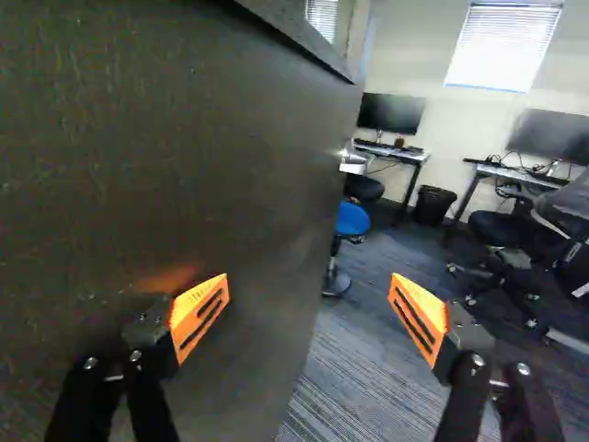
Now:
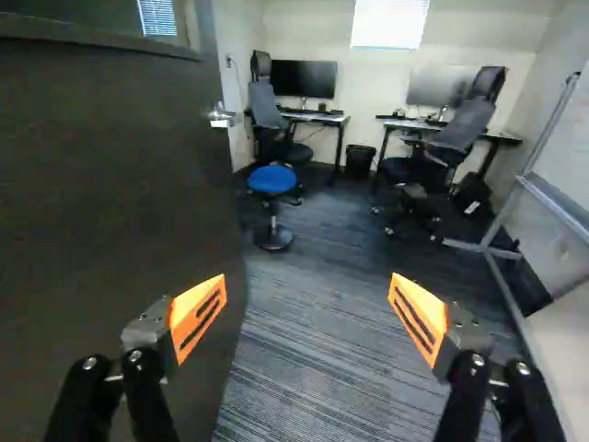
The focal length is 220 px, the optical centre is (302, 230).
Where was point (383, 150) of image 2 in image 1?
[467, 198]
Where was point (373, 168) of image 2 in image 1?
[449, 216]
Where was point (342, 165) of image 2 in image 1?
[411, 205]
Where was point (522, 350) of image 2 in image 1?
out of view
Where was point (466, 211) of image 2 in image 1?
[574, 293]
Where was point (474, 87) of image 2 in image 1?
out of view
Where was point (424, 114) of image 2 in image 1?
[528, 165]
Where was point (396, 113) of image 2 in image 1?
[490, 159]
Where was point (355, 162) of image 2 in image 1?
[429, 206]
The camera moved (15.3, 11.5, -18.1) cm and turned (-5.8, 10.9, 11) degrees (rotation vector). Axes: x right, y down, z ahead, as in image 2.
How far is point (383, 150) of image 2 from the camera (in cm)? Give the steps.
Match in image 1: (467, 198)
Lens distortion: small
Without the rotation = (467, 198) rotated by (5.8, -10.9, -11) degrees = (402, 155)
Shift in x = 402 - 383 = 19 px
Pixels from centre = 402 - 302 = 100 px
Depth = (focal length * move right - pixels from centre * move ahead) / shift = (220 * 15.3 - 100 * (-18.1)) / 19 = (3366 - (-1810)) / 19 = 5176 / 19 = 272.4 cm
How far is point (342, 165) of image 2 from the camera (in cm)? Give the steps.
Match in image 1: (411, 205)
Lens distortion: small
Without the rotation = (411, 205) rotated by (5.8, -10.9, -11) degrees = (356, 169)
Shift in x = 356 - 342 = 14 px
Pixels from centre = 356 - 302 = 54 px
Depth = (focal length * move right - pixels from centre * move ahead) / shift = (220 * 15.3 - 54 * (-18.1)) / 14 = (3366 - (-977.4)) / 14 = 4343.4 / 14 = 310.2 cm
